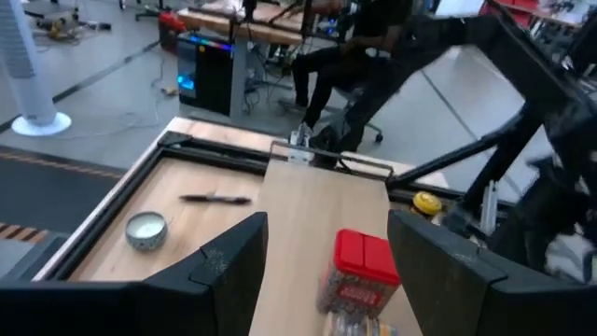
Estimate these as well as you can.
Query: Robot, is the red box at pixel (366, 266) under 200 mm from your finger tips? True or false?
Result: true
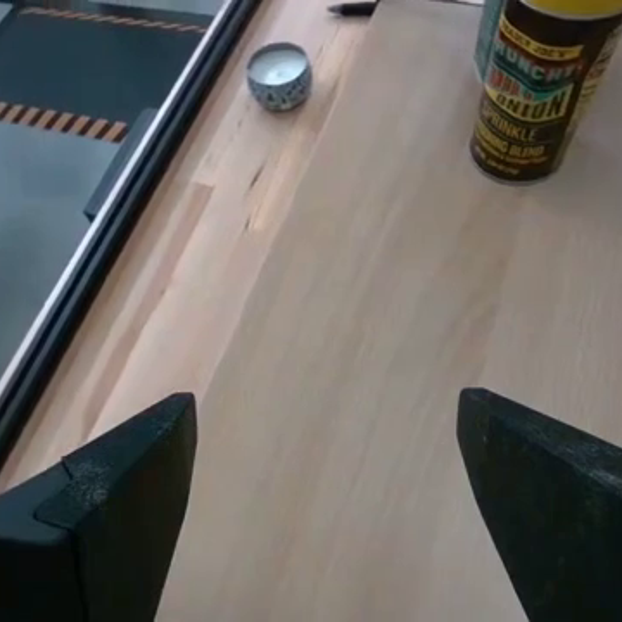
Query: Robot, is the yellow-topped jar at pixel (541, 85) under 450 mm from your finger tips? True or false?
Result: true
